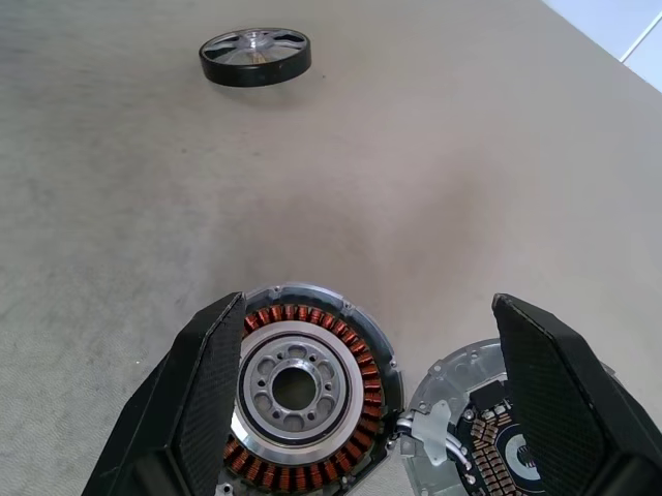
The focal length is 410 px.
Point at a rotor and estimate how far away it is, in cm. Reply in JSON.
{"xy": [256, 57], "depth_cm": 29.7}
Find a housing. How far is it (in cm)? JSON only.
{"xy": [301, 397], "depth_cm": 16.4}
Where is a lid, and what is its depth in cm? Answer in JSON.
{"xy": [486, 435], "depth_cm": 15.1}
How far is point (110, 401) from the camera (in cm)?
17.0
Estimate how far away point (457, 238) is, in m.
0.263
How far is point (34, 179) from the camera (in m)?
0.227
